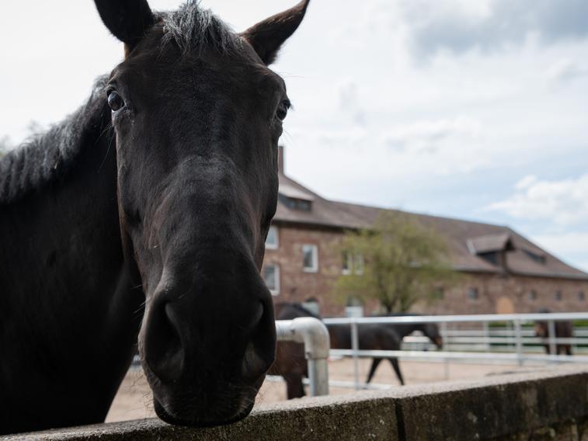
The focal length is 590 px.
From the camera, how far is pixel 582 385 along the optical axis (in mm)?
2802

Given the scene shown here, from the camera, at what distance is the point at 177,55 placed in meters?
1.84

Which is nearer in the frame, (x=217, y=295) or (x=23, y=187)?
(x=217, y=295)

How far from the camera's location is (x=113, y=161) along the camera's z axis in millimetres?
2217

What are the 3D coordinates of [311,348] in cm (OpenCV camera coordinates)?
(9, 65, 300)

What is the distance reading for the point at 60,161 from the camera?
2.31 metres

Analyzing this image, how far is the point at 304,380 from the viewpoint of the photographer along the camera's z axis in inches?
376

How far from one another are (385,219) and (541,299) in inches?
788

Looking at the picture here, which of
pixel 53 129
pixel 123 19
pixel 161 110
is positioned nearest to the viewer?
pixel 161 110

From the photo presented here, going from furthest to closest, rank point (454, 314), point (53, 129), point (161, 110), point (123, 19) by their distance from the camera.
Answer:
point (454, 314) → point (53, 129) → point (123, 19) → point (161, 110)

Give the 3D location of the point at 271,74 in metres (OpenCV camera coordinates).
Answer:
(-0.07, -0.48, 1.93)

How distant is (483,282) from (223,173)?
135 ft

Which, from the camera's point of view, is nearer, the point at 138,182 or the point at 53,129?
the point at 138,182

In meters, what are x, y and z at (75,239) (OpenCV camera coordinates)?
(-0.82, 0.07, 2.22)

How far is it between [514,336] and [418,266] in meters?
8.25

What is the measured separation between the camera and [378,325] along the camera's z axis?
12388mm

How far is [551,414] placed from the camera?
2609 mm

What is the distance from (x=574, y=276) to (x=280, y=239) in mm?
27539

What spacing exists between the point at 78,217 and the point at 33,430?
0.79m

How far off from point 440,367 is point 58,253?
1575 centimetres

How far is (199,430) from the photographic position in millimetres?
1645

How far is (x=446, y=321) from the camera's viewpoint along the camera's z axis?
967 cm
